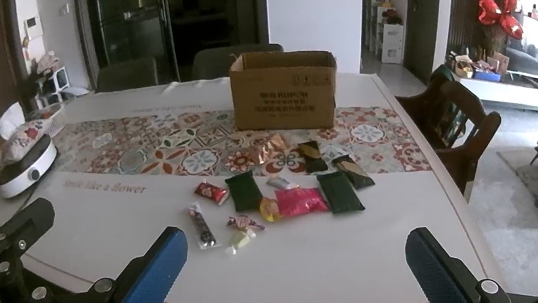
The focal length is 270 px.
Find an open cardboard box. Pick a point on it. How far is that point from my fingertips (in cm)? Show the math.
Where the fingertips would meet: at (299, 223), depth ≈ 12.9 cm
Open cardboard box: at (283, 93), depth ≈ 56.8 cm
Forward = object depth - fingertip depth = 56.8 - 12.9 = 43.9 cm
Right of the fingertips ≈ -2.9 cm
Down from the fingertips ≈ -15.7 cm
Distance = √(forward² + right² + down²) = √(43.9² + (-2.9)² + (-15.7)²) = 46.7 cm
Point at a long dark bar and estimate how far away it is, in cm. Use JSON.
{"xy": [202, 226], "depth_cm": 36.8}
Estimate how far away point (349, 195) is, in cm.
42.1
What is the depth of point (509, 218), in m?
1.177
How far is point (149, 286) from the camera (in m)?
0.071
